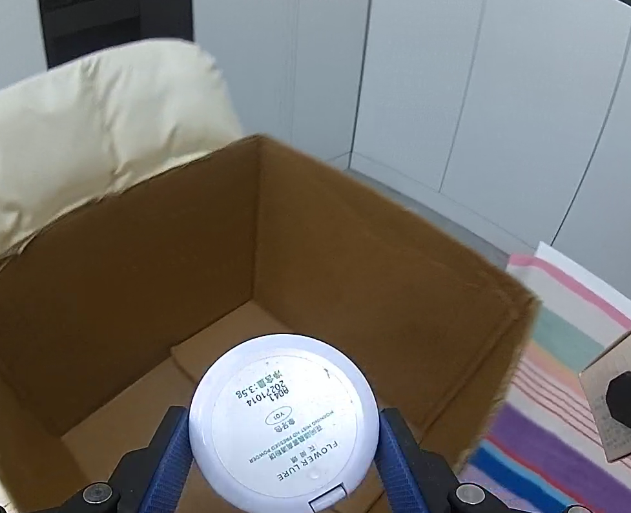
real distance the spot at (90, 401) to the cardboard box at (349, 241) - 29 centimeters
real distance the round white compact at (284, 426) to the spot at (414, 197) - 154 centimeters
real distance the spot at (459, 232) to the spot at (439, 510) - 146 centimeters
